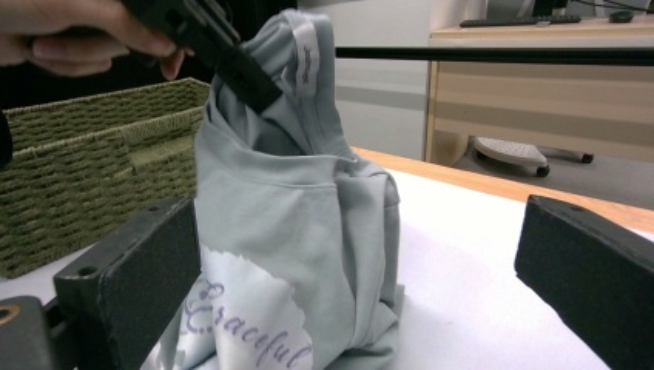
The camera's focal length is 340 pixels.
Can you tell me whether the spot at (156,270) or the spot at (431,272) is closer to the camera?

spot at (156,270)

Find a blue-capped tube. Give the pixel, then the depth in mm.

Not found

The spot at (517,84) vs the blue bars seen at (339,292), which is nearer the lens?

No blue bars in this image

